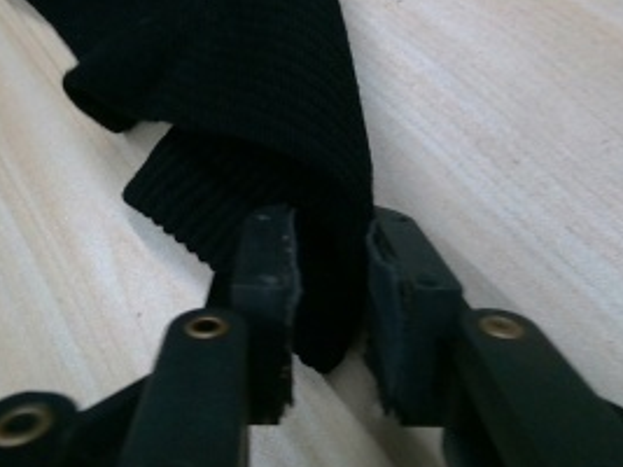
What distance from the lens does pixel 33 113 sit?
15.1 centimetres

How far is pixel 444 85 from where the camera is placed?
5.00 inches

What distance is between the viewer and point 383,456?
4.15 inches

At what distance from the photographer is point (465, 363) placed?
67mm

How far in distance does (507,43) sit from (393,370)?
91 millimetres

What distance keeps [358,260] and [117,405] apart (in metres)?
0.05

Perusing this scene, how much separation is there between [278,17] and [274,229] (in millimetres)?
59

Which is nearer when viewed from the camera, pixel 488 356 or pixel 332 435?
pixel 488 356

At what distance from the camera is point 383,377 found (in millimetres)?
84

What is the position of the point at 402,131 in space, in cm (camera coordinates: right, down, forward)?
(2.2, -2.5, 12.5)

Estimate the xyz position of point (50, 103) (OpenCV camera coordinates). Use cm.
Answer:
(-8.1, -4.0, 15.1)

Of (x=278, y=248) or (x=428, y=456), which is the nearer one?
(x=278, y=248)

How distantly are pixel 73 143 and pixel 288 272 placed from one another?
10.2 cm

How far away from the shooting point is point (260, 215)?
0.09 m

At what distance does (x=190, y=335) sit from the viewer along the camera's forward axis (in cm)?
6.5

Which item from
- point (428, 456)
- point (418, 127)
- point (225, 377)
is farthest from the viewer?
point (418, 127)

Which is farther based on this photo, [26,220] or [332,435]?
[26,220]

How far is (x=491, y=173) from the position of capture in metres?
0.12

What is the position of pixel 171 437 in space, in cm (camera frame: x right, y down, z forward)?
(-1.4, 2.0, 4.9)

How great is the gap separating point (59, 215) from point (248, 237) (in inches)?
3.18

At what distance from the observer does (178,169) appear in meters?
0.11

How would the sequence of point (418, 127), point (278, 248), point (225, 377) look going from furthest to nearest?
point (418, 127)
point (278, 248)
point (225, 377)

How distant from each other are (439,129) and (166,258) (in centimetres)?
7.5
